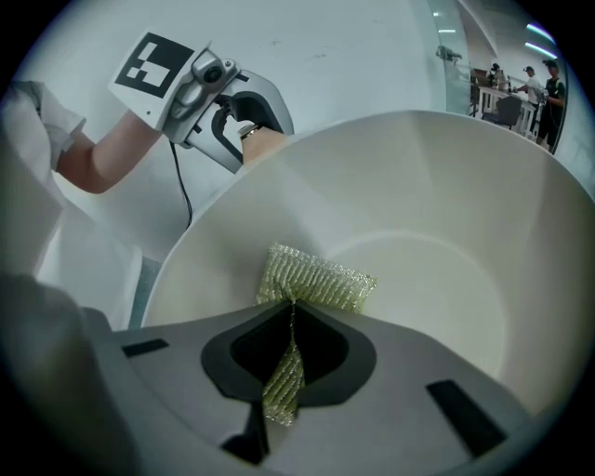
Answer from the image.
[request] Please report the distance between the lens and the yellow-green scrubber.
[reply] 0.114 m
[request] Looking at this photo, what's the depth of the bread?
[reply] not found
